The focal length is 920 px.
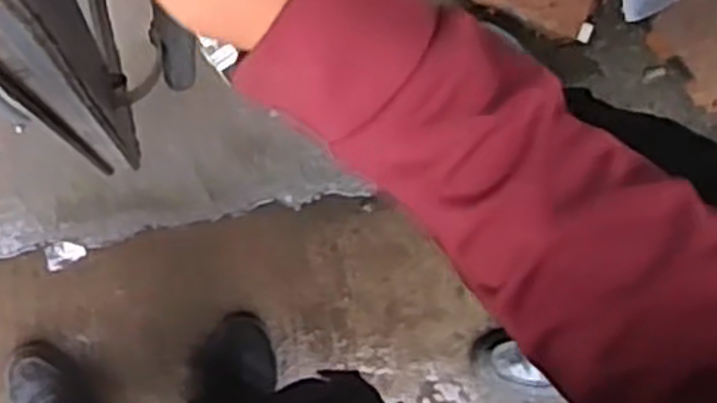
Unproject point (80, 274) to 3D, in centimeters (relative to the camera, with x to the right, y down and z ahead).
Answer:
(-37.0, 9.7, 119.3)

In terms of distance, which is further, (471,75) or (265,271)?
(265,271)

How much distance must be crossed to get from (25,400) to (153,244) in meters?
0.25

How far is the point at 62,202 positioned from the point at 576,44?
74.4cm

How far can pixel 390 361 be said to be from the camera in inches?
49.30

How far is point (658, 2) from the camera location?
51.16 inches

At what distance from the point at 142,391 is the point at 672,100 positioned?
821 millimetres

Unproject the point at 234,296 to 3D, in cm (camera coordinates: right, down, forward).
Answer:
(-16.9, 12.8, 123.8)

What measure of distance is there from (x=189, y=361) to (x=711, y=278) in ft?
3.14

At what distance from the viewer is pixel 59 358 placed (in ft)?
3.83

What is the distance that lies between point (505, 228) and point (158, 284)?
94.7 cm

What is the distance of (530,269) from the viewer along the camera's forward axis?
1.089 ft

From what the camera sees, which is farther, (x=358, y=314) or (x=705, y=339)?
(x=358, y=314)

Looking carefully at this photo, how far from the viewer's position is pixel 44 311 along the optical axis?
46.01 inches

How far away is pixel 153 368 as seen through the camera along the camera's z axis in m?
1.20

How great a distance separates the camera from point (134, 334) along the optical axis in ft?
3.92

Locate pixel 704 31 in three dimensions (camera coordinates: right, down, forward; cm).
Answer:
(46.5, -23.2, 128.0)

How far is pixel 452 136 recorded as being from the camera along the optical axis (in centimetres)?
32.3

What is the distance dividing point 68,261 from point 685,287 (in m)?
1.00

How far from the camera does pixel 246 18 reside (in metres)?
0.30
